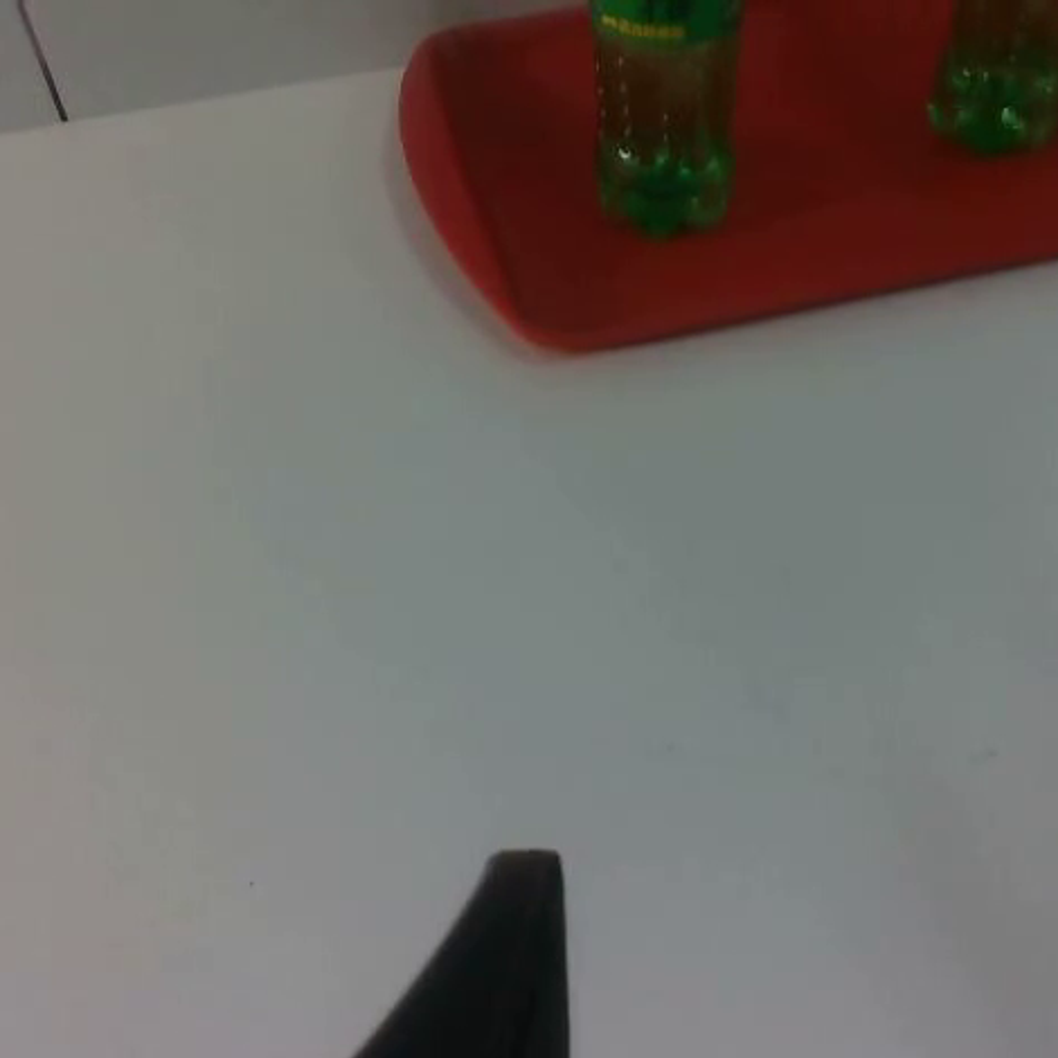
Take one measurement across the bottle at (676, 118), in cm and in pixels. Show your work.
True size: about 5.6 cm
Edges: (599, 118), (730, 118)
Size in pixels = 730 - 599 = 131 px
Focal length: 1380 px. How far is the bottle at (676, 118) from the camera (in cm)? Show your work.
Depth = focal length * true size / size in pixels = 1380 * 5.6 / 131 = 59.0 cm
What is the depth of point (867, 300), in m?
0.600
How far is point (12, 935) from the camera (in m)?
0.424
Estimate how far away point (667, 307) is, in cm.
58.9
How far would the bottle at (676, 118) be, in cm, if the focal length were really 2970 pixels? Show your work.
Depth = focal length * true size / size in pixels = 2970 * 5.6 / 131 = 127.0 cm
